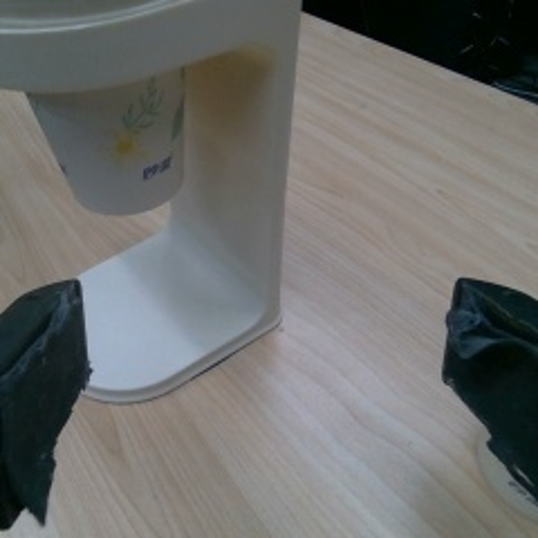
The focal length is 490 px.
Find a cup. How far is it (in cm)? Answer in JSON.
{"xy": [113, 128], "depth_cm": 17.5}
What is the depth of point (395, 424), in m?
0.247
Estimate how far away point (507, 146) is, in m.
0.415
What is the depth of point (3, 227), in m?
0.364
